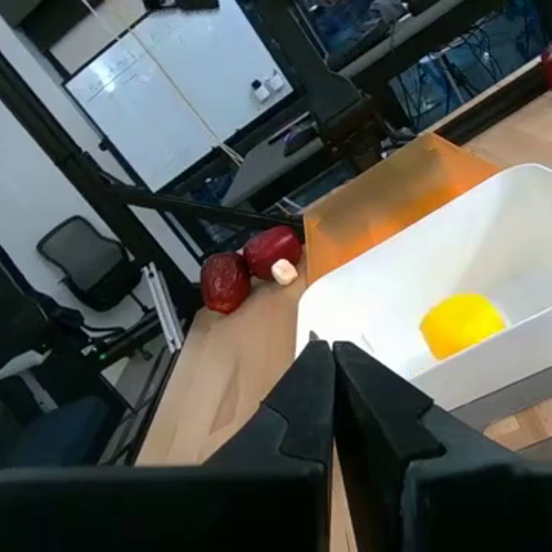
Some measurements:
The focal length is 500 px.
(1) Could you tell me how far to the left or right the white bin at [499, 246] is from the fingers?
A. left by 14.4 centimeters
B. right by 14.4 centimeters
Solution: B. right by 14.4 centimeters
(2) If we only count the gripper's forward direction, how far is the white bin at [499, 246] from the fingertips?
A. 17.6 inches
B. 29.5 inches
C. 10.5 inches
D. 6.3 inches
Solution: C. 10.5 inches
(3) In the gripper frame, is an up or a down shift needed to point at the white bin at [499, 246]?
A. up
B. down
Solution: B. down
